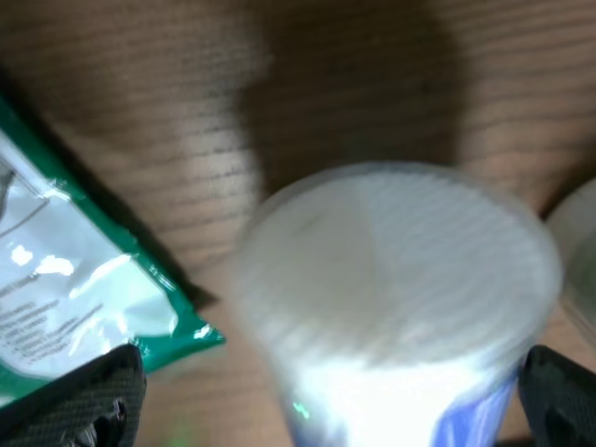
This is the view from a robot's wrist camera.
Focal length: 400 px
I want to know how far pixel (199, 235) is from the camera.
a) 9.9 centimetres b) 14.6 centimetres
b
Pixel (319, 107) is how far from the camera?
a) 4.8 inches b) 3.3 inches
a
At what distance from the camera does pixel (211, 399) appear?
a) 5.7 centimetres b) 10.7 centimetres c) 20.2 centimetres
c
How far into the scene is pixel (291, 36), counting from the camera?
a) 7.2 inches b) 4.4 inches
b
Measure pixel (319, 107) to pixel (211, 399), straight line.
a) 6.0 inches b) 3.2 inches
a
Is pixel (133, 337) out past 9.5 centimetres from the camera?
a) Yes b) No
a
